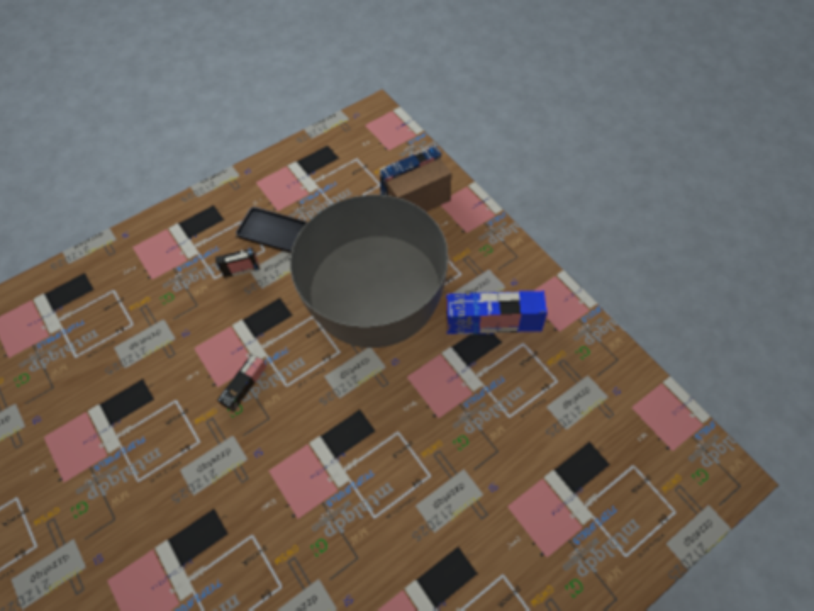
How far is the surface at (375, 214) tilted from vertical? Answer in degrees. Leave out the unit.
7
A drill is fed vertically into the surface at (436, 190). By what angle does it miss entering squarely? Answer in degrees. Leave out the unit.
89
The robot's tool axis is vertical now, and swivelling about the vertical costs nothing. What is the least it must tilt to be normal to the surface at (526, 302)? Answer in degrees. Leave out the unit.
0
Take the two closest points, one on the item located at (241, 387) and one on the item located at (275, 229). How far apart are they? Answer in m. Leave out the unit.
0.18
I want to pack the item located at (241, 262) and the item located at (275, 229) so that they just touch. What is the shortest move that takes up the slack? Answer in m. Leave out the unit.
0.03
